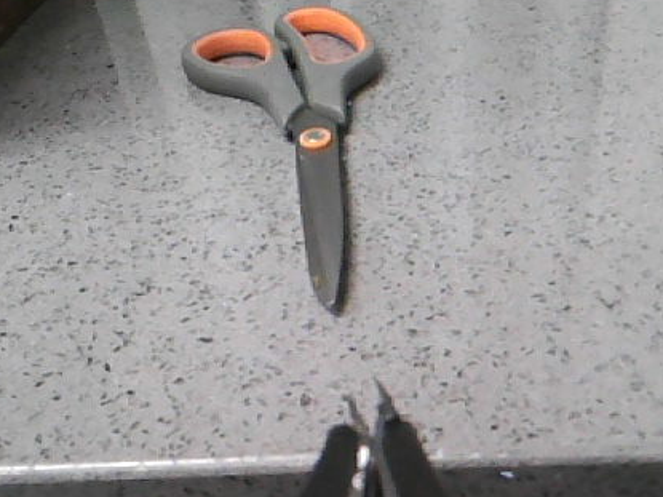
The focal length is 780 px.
The camera's distance to the scissors seen at (310, 109) comes out to 285 millimeters.
Measured point to point, the spot at pixel (473, 406) and the scissors seen at (310, 109) are 146 millimeters apart.
In this photo, of the spot at pixel (392, 483) and the spot at pixel (473, 406), the more distant one is the spot at pixel (473, 406).
A string stretched from the spot at pixel (392, 483) to the spot at pixel (595, 3) would measure 328 millimeters.
Measured from the camera, the spot at pixel (379, 237) is 230 millimeters away.
